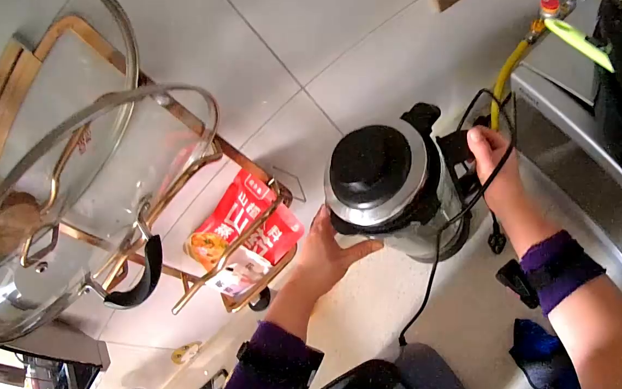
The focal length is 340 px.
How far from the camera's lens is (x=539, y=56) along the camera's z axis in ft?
1.109

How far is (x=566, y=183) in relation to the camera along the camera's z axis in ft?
1.434

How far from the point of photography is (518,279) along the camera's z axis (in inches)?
13.98

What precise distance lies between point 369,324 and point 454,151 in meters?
0.372

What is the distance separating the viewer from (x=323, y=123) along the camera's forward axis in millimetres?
484

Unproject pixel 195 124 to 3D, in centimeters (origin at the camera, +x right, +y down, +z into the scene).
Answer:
(-13.6, -7.9, 36.8)

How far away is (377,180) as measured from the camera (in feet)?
1.135

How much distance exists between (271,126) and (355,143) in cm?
14.8

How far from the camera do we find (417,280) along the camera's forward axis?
0.572 metres

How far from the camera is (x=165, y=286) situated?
2.938ft

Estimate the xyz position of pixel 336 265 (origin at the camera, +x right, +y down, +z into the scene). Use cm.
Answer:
(3.0, 8.6, 40.5)

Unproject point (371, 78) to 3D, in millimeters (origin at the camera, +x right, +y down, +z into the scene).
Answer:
(88, -181, 500)

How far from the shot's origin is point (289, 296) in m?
0.386

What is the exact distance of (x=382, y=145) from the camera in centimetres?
34.6
